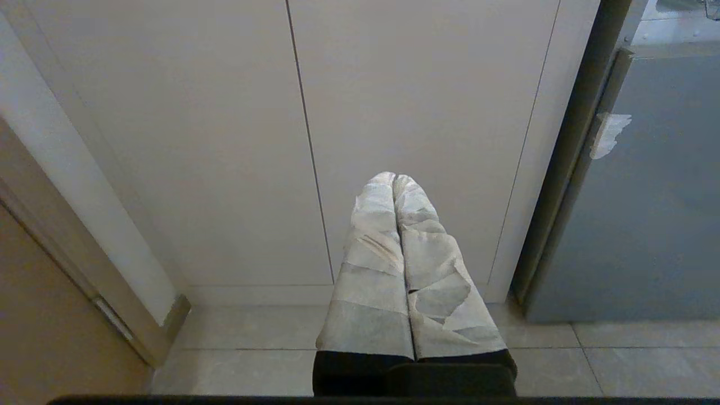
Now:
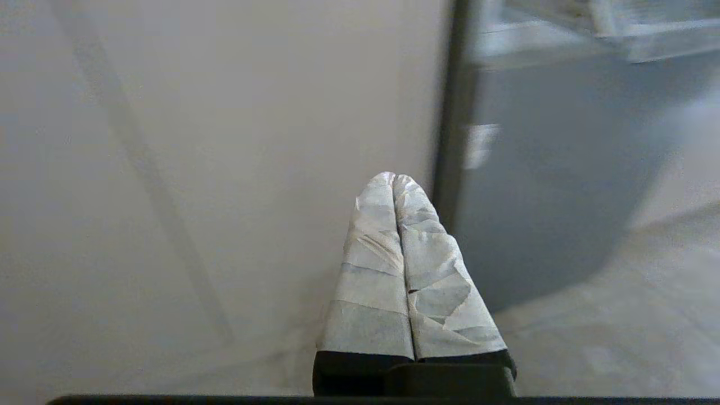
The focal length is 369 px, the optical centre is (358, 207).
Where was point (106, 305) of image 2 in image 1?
[255, 226]
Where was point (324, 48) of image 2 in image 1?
[476, 27]
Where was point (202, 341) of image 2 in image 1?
[316, 276]
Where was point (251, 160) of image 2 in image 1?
[392, 122]
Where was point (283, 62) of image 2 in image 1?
[437, 38]
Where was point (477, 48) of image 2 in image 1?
[632, 35]
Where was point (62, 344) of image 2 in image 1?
[219, 250]
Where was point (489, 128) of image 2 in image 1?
[628, 118]
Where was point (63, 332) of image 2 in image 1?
[222, 241]
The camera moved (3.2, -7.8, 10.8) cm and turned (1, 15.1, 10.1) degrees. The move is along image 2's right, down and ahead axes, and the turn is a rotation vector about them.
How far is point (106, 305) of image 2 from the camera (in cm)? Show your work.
In image 1: (255, 226)
Lens distortion: small
Corrected for the turn = (255, 226) rotated by (-1, -15.1, -10.1) degrees = (146, 264)
Parallax in y = 264 − 305 = -41 px
Pixels from centre = 264 − 207 = 57 px
Depth = (focal length × move down − pixels from centre × move ahead) / parallax = (369 × (-7.8) − 57 × 10.8) / (-41) = (-2878.2 − 615.6) / (-41) = -3493.8 / (-41) = 85.2 cm
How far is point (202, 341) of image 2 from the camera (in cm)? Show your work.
In image 1: (316, 276)
Lens distortion: small
Corrected for the turn = (316, 276) rotated by (-1, -15.1, -10.1) degrees = (227, 303)
Parallax in y = 303 − 341 = -38 px
Pixels from centre = 303 − 207 = 96 px
Depth = (focal length × move down − pixels from centre × move ahead) / parallax = (369 × (-7.8) − 96 × 10.8) / (-38) = (-2878.2 − 1036.8) / (-38) = -3915 / (-38) = 103.0 cm
